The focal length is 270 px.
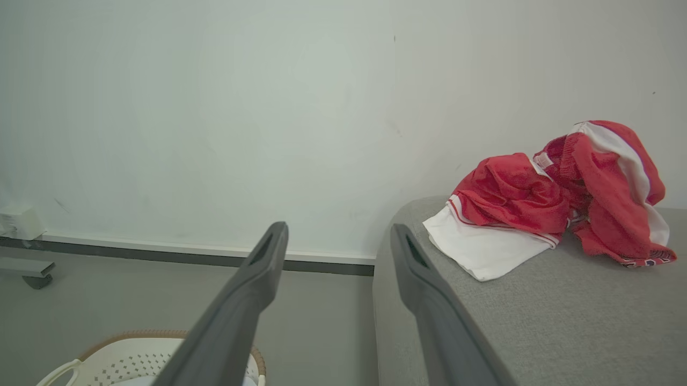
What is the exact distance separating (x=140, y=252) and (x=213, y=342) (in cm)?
91.6

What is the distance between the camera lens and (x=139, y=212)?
705mm

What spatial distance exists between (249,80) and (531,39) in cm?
54.7

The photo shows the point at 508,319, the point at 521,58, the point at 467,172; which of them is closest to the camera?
the point at 508,319

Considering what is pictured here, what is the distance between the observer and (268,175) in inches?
24.95

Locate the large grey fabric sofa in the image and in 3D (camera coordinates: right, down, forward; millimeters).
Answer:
(564, 322), at (208, 102, 235)

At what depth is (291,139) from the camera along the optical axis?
1.928ft

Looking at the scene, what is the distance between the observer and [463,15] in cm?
45.7

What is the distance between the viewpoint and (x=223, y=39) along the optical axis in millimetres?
495

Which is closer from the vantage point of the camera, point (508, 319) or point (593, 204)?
point (508, 319)

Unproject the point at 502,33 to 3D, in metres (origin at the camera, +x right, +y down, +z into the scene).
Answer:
(0.296, -0.334, 0.466)

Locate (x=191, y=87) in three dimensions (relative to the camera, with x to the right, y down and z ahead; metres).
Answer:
(-0.315, -0.266, 0.540)

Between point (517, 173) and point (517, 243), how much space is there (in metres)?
0.089

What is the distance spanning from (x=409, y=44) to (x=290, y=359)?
0.676m

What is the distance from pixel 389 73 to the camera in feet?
1.677

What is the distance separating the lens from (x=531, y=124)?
54.1 cm

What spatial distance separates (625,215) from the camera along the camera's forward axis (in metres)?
0.255

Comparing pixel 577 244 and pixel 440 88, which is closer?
pixel 577 244
